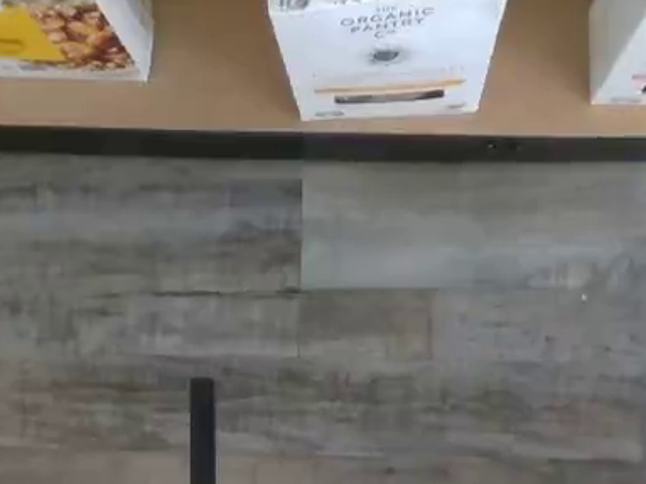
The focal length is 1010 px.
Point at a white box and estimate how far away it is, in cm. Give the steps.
Pixel: (385, 5)
Endpoints: (272, 20), (500, 20)
Size in the image = 500 - 272 = 228 px
Actual size ~ 12.1 cm
Depth = focal length * actual size / size in the image = 1010 * 12.1 / 228 = 53.6 cm
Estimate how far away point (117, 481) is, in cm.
75.5
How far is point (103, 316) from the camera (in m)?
0.766
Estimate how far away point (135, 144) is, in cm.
75.7
